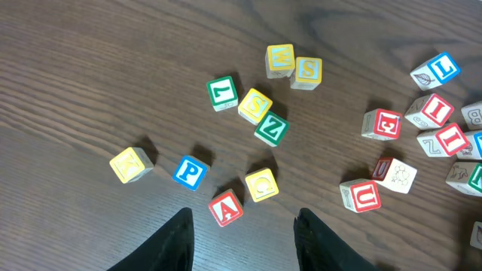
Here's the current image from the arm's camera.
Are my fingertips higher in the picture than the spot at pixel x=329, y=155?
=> No.
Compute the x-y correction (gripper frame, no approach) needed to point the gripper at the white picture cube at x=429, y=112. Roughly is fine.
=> It's 217 millimeters right and 27 millimeters down in the gripper's frame.
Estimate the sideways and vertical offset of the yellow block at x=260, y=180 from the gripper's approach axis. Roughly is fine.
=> The sideways and vertical offset from the gripper's axis to the yellow block at x=260, y=180 is 20 millimeters right and 91 millimeters down.
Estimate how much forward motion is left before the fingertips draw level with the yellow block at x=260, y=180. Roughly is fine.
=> 151 millimeters along the approach axis.
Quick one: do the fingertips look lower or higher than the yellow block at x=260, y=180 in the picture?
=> In the picture, the fingertips appear lower than the yellow block at x=260, y=180.
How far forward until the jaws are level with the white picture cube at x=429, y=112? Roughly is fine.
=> 194 millimeters forward.
